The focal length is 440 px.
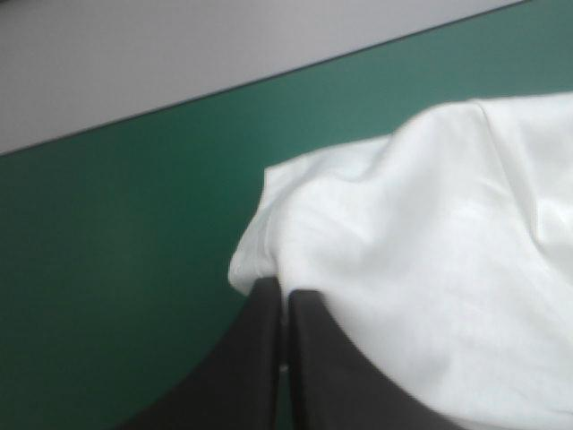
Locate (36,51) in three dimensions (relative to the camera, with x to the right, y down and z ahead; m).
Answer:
(-0.167, -0.096, 0.303)

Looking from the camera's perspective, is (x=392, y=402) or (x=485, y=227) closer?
(x=392, y=402)

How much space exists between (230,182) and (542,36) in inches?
7.19

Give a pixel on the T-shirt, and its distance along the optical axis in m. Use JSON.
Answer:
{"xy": [422, 251], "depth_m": 0.186}

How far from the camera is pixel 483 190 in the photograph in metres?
0.195

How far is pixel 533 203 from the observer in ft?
0.617

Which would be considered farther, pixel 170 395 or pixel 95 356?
pixel 95 356

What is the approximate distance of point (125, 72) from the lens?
28.1 cm

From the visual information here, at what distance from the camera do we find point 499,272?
18.1cm

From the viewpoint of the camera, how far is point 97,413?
0.200 meters

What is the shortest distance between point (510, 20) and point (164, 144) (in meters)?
0.204

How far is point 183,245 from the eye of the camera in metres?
0.225

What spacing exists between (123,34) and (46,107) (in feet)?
0.223

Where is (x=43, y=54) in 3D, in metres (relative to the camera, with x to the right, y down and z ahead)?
(-0.161, -0.093, 0.301)

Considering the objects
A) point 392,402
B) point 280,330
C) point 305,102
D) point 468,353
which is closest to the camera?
point 392,402

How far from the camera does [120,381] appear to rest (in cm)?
20.4

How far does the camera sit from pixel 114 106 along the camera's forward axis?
0.271m

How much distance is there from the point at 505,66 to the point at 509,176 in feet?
0.241
